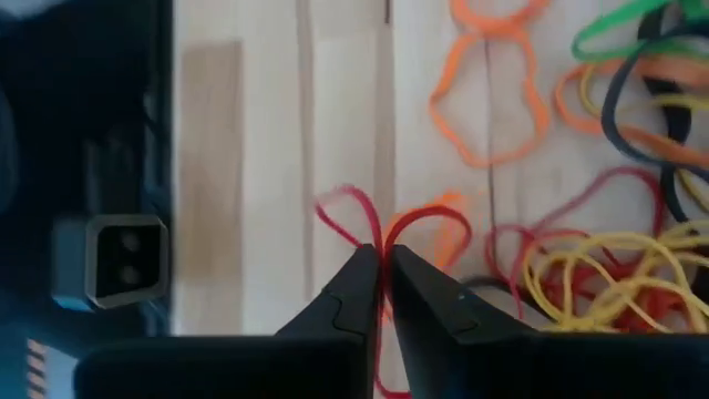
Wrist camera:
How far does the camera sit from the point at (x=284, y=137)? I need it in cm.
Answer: 19.8 centimeters
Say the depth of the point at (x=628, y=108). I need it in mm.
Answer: 147 millimeters
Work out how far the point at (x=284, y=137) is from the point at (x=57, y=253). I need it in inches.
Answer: 5.0 inches
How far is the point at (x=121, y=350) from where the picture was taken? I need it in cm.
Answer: 3.4 centimeters
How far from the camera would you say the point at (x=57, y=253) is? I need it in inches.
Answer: 7.0 inches
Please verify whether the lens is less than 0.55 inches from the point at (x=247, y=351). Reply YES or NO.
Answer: NO
